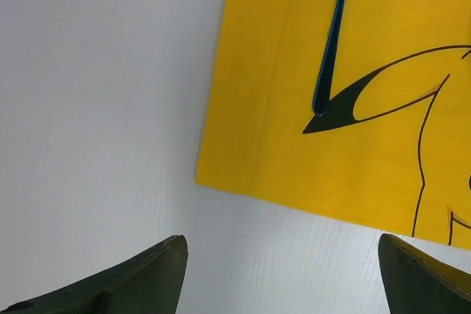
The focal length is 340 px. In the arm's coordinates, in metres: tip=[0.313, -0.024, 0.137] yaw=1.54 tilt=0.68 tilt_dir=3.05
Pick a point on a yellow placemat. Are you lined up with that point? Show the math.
Yellow placemat: at (417, 152)
Where the gripper would land, going straight down: (275, 195)
Gap right in the image ≈ 0.108 m
Gap up in the image ≈ 0.032 m
Image right, in the arm's axes = (cos(yaw), sin(yaw)) = (cos(1.54), sin(1.54)) = (0.031, 1.000)
Image up, in the arm's axes = (-sin(yaw), cos(yaw)) = (-1.000, 0.031)
Move = gap right × image right + gap up × image up = 0.108 × (0.031, 1.000) + 0.032 × (-1.000, 0.031) = (-0.029, 0.109) m
Goal = tip + move = (0.313, -0.024) + (-0.029, 0.109) = (0.284, 0.085) m
Length of the move = √((-0.029)² + 0.109²) = 0.113 m
Lined up (within 0.02 m)? 0.113 ≥ 0.02, so no
